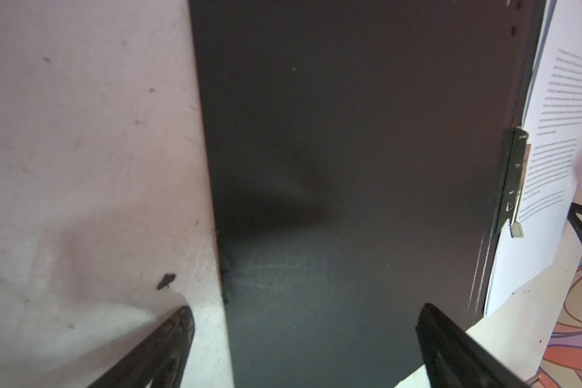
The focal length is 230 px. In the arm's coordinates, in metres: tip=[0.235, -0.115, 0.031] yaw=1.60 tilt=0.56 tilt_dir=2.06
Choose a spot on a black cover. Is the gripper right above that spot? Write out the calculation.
Black cover: pixel (345, 132)
Where the gripper would land: (278, 290)
Offset right in the image: about 0.037 m
Offset up in the image: about 0.072 m
Image right, in the arm's axes = (cos(yaw), sin(yaw)) = (cos(1.60), sin(1.60)) = (-0.029, 1.000)
Image up, in the arm's axes = (-sin(yaw), cos(yaw)) = (-1.000, -0.029)
Move = offset right * image right + offset up * image up = 0.037 * (-0.029, 1.000) + 0.072 * (-1.000, -0.029) = (-0.073, 0.035) m
Goal = tip + move = (0.235, -0.115) + (-0.073, 0.035) = (0.162, -0.080) m
Distance to move = sqrt((-0.073)^2 + 0.035^2) = 0.081 m
Lined up (within 0.02 m)? 0.081 >= 0.02, so no
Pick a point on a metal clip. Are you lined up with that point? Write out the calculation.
Metal clip: pixel (515, 175)
Where the gripper would land: (278, 290)
Offset right in the image: about 0.258 m
Offset up in the image: about 0.035 m
Image right, in the arm's axes = (cos(yaw), sin(yaw)) = (cos(1.60), sin(1.60)) = (-0.029, 1.000)
Image up, in the arm's axes = (-sin(yaw), cos(yaw)) = (-1.000, -0.029)
Move = offset right * image right + offset up * image up = 0.258 * (-0.029, 1.000) + 0.035 * (-1.000, -0.029) = (-0.042, 0.257) m
Goal = tip + move = (0.235, -0.115) + (-0.042, 0.257) = (0.193, 0.142) m
Distance to move = sqrt((-0.042)^2 + 0.257^2) = 0.260 m
Lined up (within 0.02 m)? 0.260 >= 0.02, so no
